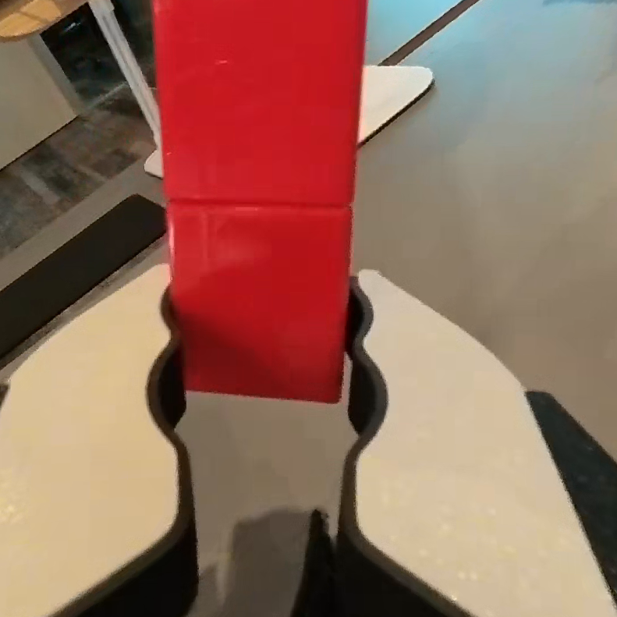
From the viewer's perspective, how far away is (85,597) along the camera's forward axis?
6.3 cm

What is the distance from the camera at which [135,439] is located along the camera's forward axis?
0.083 meters

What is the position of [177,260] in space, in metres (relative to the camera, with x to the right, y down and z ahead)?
(-0.023, -0.008, 0.108)

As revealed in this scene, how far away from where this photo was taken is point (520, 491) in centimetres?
7.9

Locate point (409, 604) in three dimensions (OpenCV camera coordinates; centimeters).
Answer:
(1.0, 3.2, 6.8)

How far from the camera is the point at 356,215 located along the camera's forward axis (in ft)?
1.164

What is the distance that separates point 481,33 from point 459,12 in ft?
0.206

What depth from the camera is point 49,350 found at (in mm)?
98

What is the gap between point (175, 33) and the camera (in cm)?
9.3

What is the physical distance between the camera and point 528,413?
0.092m

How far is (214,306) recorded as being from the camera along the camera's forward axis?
0.364 feet

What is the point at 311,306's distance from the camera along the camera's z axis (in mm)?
110

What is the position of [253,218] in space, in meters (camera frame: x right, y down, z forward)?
(-0.010, -0.015, 0.104)
